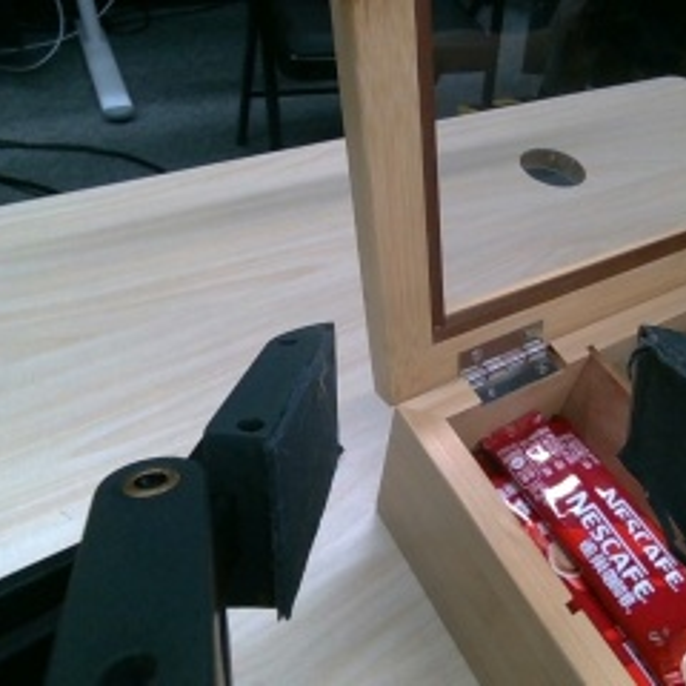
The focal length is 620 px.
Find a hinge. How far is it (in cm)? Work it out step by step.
Location: (513, 361)
Edge pixels: (497, 341), (517, 388)
Apparent span = sqrt((517 - 497)**2 + (388 - 341)**2) = 51 px
Physical span ~ 1.8 cm
Distance = focal length * physical span / apparent span = 620 * 1.8 / 51 = 21.9 cm
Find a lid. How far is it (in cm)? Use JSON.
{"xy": [550, 207], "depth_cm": 22.2}
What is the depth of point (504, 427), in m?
0.23
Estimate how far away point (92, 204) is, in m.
0.36
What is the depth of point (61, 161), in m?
1.35
